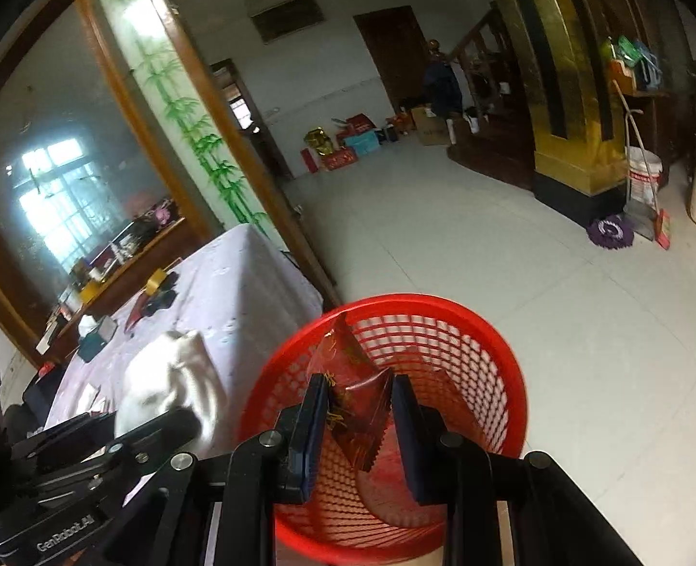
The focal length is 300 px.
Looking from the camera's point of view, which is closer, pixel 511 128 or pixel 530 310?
pixel 530 310

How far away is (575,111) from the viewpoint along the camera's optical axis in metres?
0.945

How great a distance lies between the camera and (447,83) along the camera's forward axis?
207.5cm

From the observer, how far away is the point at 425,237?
68.88 inches

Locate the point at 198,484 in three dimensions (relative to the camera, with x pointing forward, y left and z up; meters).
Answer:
(0.059, 0.042, -0.054)

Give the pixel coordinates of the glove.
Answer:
(169, 382)

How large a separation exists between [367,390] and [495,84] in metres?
3.157

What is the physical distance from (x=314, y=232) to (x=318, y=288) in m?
1.292

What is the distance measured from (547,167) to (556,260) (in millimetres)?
613

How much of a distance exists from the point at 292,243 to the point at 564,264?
4.072 ft

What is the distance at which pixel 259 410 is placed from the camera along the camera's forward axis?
9.26 inches

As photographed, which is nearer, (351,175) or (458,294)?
(458,294)

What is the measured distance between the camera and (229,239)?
0.700 m

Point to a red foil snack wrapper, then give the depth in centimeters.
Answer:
[357, 406], 11.2 centimeters

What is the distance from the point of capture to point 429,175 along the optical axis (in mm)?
2476

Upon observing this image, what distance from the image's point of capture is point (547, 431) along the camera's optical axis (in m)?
0.683

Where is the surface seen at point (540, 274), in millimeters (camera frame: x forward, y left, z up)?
(1172, -894, 55)

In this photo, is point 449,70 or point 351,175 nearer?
point 449,70

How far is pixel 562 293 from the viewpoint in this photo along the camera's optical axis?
41.07 inches
